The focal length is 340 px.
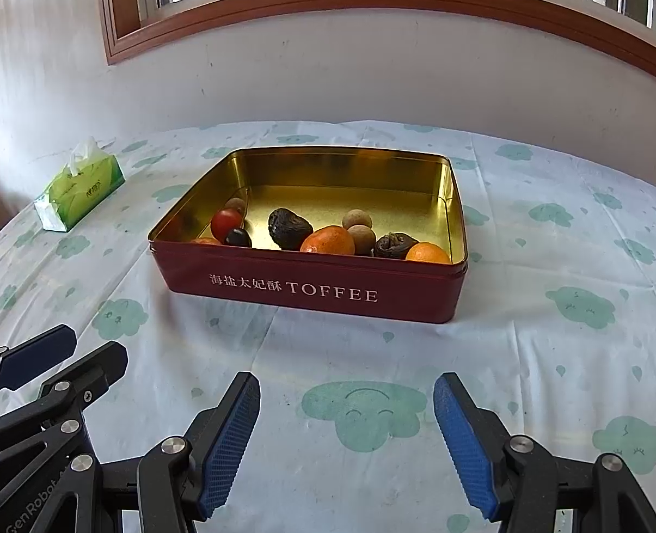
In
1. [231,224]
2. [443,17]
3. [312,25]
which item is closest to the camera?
[231,224]

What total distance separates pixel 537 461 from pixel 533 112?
2.261ft

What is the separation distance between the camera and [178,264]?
0.778 feet

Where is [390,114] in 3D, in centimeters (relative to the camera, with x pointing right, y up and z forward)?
(12.5, 31.6, 63.5)

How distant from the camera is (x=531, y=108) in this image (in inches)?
20.56

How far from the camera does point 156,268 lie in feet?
0.940

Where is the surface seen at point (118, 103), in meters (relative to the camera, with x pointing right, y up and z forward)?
(-0.637, 0.503, 0.783)

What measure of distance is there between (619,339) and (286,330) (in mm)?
261

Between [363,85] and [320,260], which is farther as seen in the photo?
[363,85]

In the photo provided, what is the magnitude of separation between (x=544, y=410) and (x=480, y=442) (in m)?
0.134

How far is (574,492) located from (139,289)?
1.040 ft

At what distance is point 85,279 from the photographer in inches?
11.25

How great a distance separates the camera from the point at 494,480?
0.058 metres

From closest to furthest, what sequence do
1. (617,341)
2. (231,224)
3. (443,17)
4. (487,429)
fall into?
(487,429), (617,341), (231,224), (443,17)

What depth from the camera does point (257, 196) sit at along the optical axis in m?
0.369

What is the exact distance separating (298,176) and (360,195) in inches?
2.94

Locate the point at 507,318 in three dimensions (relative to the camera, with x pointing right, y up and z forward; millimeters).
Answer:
(129, -36, 215)

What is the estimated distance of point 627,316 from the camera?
20.0 cm

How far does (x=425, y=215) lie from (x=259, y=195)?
0.597ft

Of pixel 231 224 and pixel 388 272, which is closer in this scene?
pixel 388 272

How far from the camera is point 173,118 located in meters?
0.779

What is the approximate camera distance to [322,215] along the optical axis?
1.079 feet

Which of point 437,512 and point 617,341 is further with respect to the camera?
point 617,341
